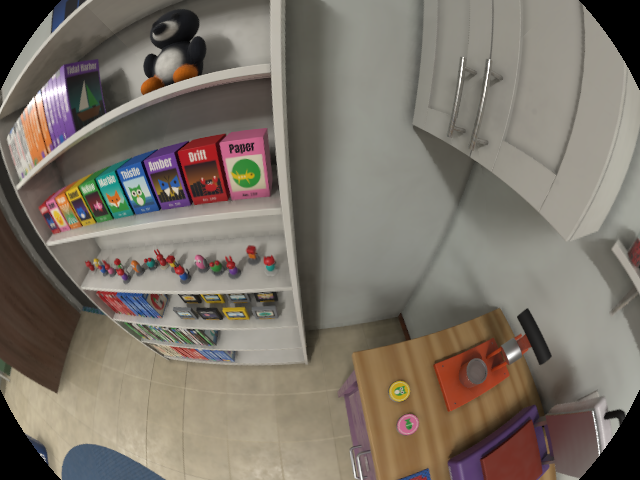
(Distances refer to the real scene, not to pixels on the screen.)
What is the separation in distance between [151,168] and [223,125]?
22.4 centimetres

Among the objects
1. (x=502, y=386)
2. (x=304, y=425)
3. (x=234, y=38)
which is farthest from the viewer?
(x=304, y=425)

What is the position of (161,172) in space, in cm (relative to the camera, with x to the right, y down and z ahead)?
(-33.3, -14.2, 34.5)

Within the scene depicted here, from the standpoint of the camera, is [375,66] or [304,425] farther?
[304,425]

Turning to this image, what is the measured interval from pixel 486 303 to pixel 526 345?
0.47 metres

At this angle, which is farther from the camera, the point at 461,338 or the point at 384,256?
the point at 384,256

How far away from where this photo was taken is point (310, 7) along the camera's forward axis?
0.29 meters

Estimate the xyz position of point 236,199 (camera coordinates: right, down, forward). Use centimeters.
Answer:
(-17.7, -8.6, 42.3)

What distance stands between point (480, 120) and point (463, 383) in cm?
57.5

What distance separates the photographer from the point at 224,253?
0.66 m

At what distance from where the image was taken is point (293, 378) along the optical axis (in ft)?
3.56

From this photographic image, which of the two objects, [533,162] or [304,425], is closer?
[533,162]

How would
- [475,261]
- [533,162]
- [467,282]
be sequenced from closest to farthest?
[533,162] < [475,261] < [467,282]

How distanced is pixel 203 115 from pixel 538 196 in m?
0.72

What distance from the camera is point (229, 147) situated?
346 mm

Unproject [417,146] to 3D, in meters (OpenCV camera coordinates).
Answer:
(0.307, -0.295, 0.578)

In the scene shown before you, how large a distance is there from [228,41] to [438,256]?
1.16 meters

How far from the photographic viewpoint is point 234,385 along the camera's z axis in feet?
3.33

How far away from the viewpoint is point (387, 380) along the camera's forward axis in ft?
1.36

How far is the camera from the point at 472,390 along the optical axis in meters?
0.35

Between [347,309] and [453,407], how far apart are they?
886 mm

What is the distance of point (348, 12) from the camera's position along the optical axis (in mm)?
300

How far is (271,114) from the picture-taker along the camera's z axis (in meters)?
0.47
